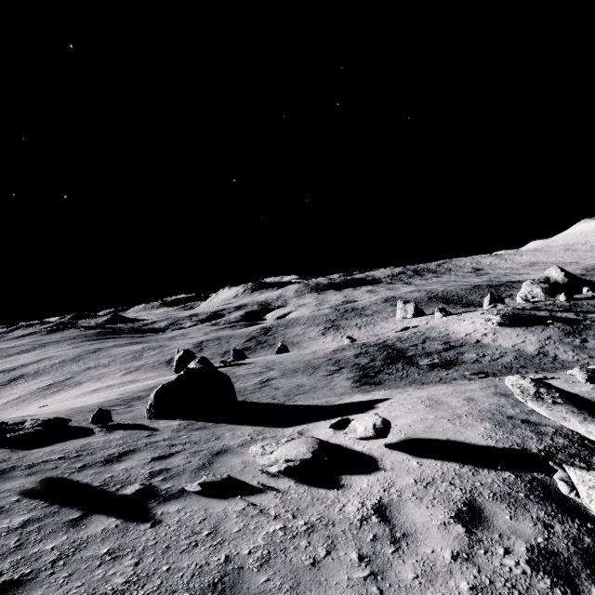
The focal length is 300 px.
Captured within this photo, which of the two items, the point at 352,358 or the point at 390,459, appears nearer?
the point at 390,459

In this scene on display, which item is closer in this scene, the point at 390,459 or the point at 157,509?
the point at 157,509

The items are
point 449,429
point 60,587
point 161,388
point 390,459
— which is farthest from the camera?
point 161,388

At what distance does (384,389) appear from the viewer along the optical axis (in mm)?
13906

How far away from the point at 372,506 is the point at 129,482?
4.16m

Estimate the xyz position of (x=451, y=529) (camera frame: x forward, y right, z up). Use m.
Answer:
(3.44, 1.78, -2.68)

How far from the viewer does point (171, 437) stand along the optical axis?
795 centimetres

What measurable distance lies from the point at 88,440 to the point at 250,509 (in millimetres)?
6071

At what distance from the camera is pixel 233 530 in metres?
3.76

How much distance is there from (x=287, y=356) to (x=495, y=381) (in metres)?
18.0

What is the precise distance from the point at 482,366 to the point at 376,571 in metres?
18.5

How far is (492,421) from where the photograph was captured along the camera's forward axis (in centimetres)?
661

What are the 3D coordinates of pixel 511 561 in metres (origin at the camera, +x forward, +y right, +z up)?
(2.90, 2.09, -2.58)

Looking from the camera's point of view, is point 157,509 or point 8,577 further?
point 157,509

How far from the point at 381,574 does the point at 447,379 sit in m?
14.0

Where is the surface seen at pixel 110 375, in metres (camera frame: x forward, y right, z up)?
(58.59, -36.90, -15.29)

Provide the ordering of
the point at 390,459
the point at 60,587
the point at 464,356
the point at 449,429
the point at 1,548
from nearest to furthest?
the point at 60,587
the point at 1,548
the point at 390,459
the point at 449,429
the point at 464,356

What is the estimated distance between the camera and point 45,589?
2.88 metres

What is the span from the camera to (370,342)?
30672mm

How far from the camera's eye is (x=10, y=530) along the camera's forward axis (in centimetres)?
389

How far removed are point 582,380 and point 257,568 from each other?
7347mm

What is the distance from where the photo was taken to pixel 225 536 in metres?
3.63

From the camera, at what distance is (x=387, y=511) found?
3.94 metres
